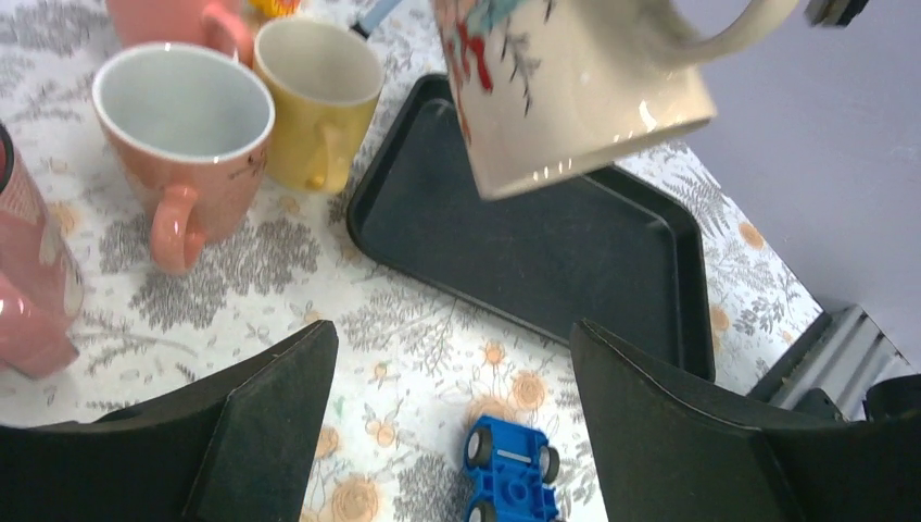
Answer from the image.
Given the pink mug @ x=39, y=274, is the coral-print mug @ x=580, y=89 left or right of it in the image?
right
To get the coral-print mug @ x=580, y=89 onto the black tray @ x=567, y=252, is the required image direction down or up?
down
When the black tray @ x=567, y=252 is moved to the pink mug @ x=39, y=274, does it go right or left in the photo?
left
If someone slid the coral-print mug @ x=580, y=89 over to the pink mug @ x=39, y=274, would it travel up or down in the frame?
down
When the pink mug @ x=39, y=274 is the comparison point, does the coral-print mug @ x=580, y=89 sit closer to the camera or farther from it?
closer
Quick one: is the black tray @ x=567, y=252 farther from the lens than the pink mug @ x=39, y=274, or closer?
farther
